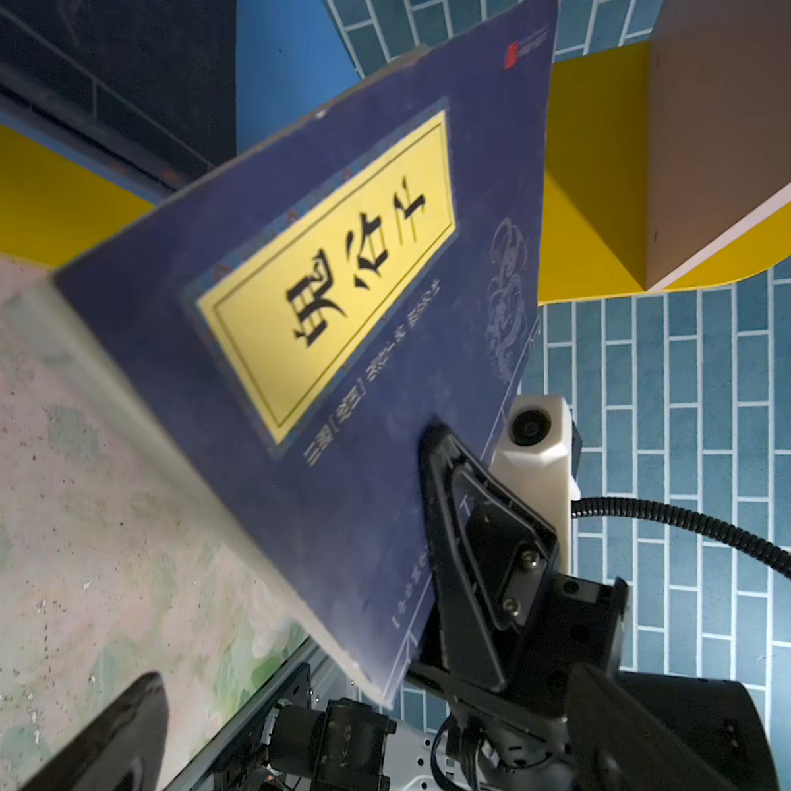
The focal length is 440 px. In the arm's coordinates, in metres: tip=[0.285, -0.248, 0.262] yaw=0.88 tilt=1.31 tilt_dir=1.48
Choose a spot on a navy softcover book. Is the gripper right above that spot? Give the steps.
Navy softcover book: pixel (310, 308)
Going straight down, the gripper lands: left of the image
Offset right in the image ≈ -0.016 m, after correcting for the viewing angle (in raw pixels, the point is right of the landing spot)
Offset up in the image ≈ 0.073 m
Image right, in the arm's axes = (cos(yaw), sin(yaw)) = (cos(0.88), sin(0.88)) = (0.637, 0.771)
Image up, in the arm's axes = (-sin(yaw), cos(yaw)) = (-0.771, 0.637)
Move = offset right × image right + offset up × image up = -0.016 × (0.637, 0.771) + 0.073 × (-0.771, 0.637) = (-0.066, 0.034) m
Goal = tip + move = (0.285, -0.248) + (-0.066, 0.034) = (0.219, -0.214) m
Length of the move = √((-0.066)² + 0.034²) = 0.074 m
Lined up (within 0.02 m)? 0.074 ≥ 0.02, so no
